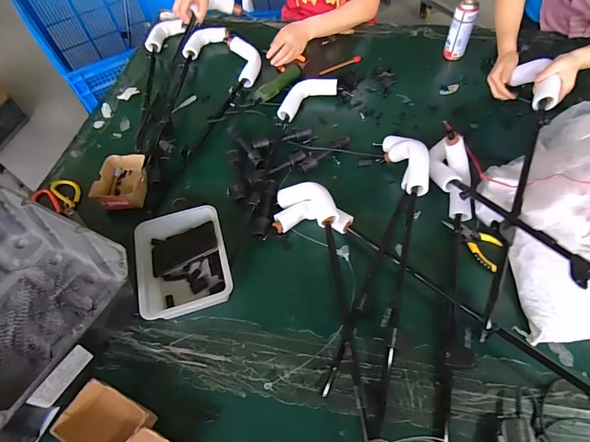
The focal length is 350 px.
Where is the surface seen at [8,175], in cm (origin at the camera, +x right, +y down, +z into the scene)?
(-114.1, -18.0, 148.9)

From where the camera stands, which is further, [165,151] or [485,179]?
[165,151]

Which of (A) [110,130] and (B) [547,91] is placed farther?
(A) [110,130]

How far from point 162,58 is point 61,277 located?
0.834 metres

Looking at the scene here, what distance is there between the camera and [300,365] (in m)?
0.668

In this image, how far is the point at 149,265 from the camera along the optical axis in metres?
0.782

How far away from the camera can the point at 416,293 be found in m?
0.733

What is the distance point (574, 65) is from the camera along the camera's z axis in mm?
760

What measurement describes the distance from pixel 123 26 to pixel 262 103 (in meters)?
1.748

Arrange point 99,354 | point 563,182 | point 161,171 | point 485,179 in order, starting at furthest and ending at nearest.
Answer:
1. point 161,171
2. point 485,179
3. point 99,354
4. point 563,182

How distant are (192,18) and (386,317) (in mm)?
1003

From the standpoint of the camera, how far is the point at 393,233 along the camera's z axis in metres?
0.791

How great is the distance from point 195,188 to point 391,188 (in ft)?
1.724

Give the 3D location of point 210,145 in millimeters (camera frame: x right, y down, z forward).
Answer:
(-247, -220, 1064)

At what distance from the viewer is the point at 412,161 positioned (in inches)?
31.47

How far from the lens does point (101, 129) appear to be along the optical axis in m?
1.100

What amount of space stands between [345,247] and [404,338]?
0.230 meters

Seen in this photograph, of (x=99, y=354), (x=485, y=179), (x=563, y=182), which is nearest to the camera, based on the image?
(x=563, y=182)

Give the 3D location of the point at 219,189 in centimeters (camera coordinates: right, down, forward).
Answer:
(-21.1, -8.7, 102.0)

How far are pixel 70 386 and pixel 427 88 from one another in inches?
51.39

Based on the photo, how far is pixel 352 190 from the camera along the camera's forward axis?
0.938m

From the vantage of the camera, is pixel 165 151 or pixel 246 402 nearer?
pixel 246 402

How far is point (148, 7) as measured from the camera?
233.8 centimetres
